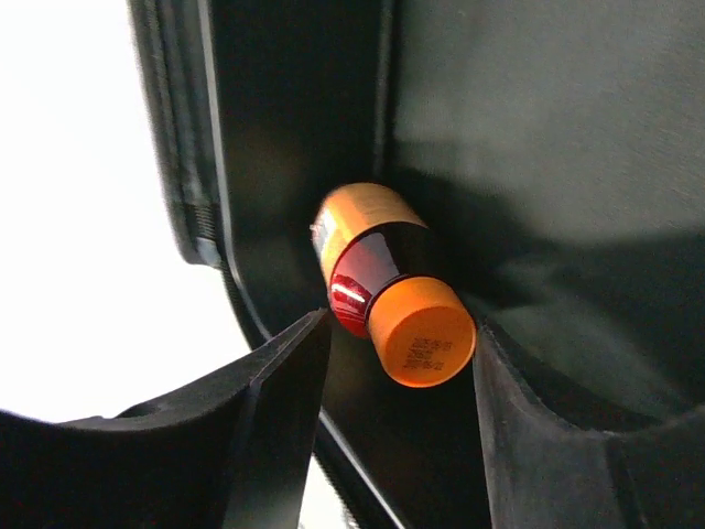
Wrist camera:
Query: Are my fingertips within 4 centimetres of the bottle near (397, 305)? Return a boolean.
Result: True
